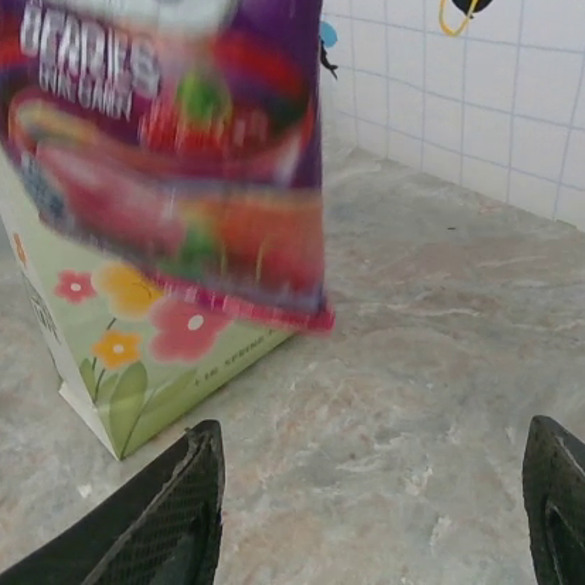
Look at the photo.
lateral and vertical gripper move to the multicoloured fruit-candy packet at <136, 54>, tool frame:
left: 6.0 cm and up: 5.6 cm
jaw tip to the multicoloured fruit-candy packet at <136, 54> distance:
11.0 cm
